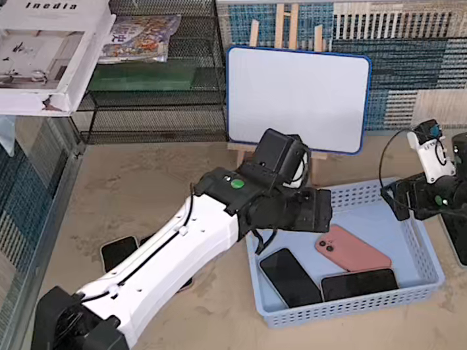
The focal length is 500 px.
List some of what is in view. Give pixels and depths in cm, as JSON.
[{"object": "black wire rack", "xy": [178, 98], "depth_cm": 117.1}, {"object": "white book box", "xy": [39, 52], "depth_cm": 76.7}, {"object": "colourful snack packet", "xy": [138, 37], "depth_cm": 86.5}]
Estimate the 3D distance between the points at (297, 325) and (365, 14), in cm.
63.4
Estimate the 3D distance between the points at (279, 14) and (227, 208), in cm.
56.1
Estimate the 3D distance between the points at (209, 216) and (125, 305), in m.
0.13
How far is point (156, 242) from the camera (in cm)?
52.1
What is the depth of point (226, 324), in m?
0.94
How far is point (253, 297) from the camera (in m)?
0.87
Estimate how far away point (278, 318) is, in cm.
88.3
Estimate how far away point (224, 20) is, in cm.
102.0
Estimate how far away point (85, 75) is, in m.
0.80
